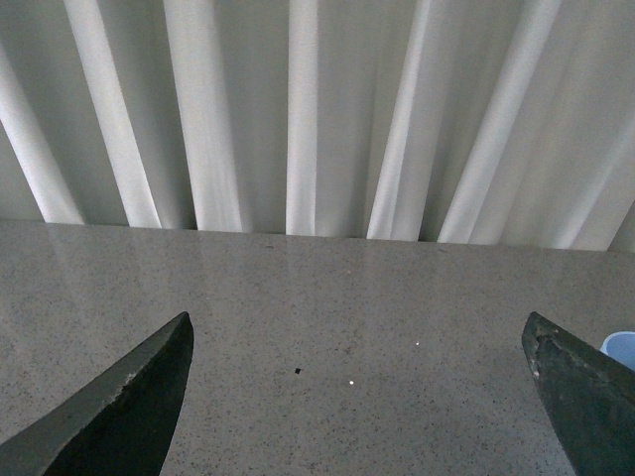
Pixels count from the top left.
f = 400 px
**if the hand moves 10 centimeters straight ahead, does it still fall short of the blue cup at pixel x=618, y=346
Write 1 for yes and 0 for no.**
1

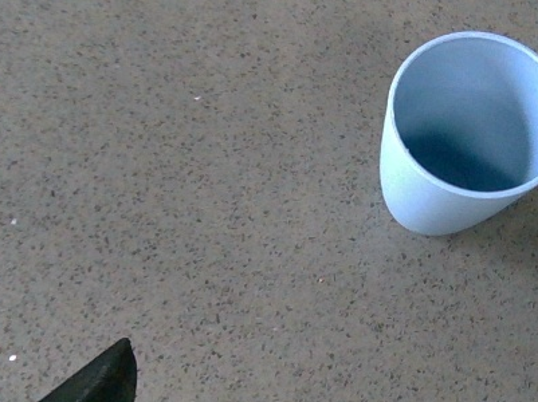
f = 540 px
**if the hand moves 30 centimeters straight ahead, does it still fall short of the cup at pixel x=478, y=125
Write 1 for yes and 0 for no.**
0

